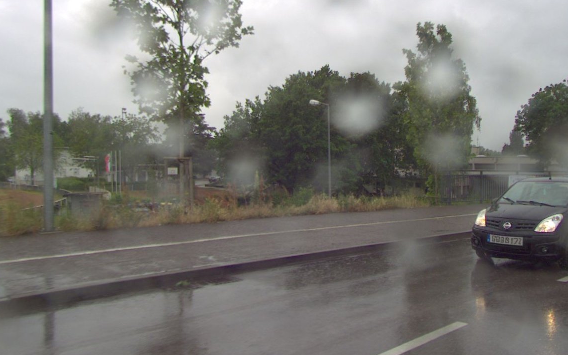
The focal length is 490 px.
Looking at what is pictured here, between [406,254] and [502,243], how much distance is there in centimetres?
166

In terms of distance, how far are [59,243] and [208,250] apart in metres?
2.70

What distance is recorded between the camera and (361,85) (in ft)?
168

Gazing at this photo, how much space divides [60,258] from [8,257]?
825 millimetres

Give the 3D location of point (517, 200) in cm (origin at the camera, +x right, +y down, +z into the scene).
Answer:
(381, 36, 815)

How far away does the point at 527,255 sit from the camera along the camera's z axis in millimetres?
8088

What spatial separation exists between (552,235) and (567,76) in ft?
237

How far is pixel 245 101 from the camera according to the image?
46.0 m

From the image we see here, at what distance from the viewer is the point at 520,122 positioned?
242 feet

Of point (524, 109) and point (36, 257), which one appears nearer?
point (36, 257)

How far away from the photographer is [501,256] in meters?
8.56

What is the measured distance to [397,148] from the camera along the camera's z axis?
59.7 m

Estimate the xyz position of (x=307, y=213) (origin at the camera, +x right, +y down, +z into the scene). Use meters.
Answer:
(0.66, 0.99, 14.17)

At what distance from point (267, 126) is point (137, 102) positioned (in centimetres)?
3931

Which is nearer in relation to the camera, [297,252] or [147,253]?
[147,253]

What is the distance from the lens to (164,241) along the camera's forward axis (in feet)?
30.7

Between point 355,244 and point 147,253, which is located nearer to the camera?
point 147,253

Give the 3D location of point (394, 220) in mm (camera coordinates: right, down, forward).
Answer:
(2899, 1084, 13038)

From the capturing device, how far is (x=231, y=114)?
167 feet

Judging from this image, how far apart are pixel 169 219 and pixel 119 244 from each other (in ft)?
9.37

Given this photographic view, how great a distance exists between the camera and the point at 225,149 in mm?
47459

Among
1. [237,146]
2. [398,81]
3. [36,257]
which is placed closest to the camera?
[36,257]

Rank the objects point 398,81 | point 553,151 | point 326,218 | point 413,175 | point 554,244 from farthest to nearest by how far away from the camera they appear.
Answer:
point 553,151
point 413,175
point 398,81
point 326,218
point 554,244
